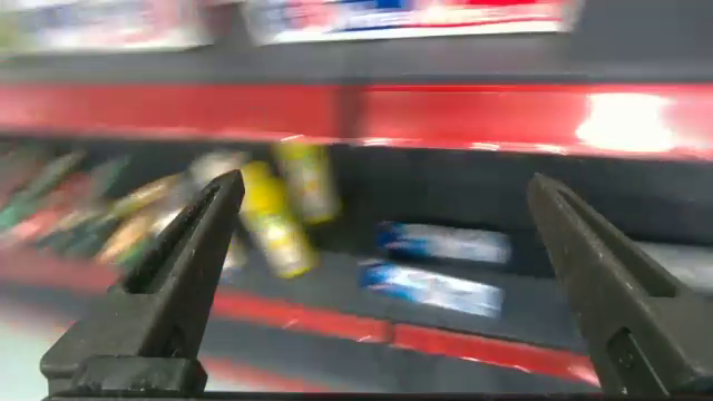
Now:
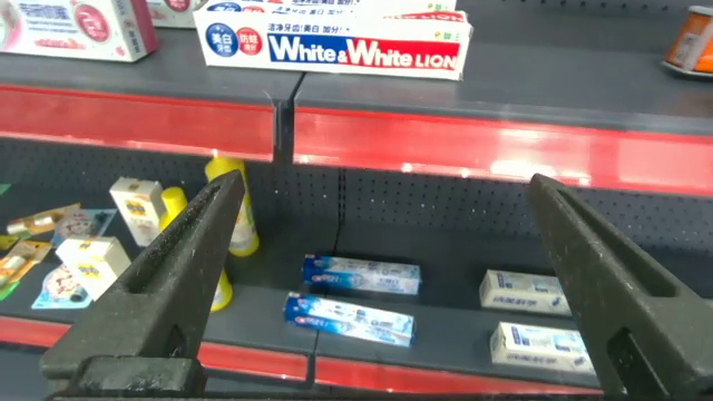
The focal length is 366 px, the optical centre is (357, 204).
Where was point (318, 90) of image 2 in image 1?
[382, 63]
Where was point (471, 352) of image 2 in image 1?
[562, 326]
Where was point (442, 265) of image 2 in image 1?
[530, 230]
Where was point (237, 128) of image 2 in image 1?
[296, 113]
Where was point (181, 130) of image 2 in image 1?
[241, 119]
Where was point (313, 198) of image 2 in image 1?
[387, 160]
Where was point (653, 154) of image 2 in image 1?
out of view
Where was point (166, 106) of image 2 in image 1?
[224, 95]
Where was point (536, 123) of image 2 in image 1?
[672, 82]
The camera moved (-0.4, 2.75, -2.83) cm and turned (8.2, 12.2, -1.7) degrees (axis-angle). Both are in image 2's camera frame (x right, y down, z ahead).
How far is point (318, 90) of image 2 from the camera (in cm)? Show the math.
In image 1: (382, 63)
Lens distortion: small
With the camera's turn undone = (382, 63) rotated by (-8.2, -12.2, 1.7) degrees = (307, 119)
Parallax in y = 119 - 90 = 29 px
Pixels from centre = 119 - 204 = -85 px
Depth = (focal length * move down - pixels from centre * move ahead) / parallax = (366 * 2.75 - (-85) * (-2.83)) / 29 = (1006.5 - 240.55) / 29 = 765.95 / 29 = 26.4 cm
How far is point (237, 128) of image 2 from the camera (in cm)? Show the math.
In image 1: (296, 113)
Lens distortion: small
With the camera's turn undone = (296, 113) rotated by (-8.2, -12.2, 1.7) degrees = (216, 161)
Parallax in y = 161 - 128 = 33 px
Pixels from centre = 161 - 204 = -43 px
Depth = (focal length * move down - pixels from centre * move ahead) / parallax = (366 * 2.75 - (-43) * (-2.83)) / 33 = (1006.5 - 121.69) / 33 = 884.81 / 33 = 26.8 cm
